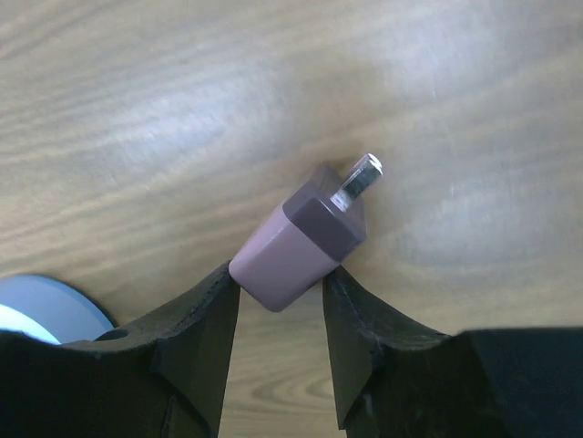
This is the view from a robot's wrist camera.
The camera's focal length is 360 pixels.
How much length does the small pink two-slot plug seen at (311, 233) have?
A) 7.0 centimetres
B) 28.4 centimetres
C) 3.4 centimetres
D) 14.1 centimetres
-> A
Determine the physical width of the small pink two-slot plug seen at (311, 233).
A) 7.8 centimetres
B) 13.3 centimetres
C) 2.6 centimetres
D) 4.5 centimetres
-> C
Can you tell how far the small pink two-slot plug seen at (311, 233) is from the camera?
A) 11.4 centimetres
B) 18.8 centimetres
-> A
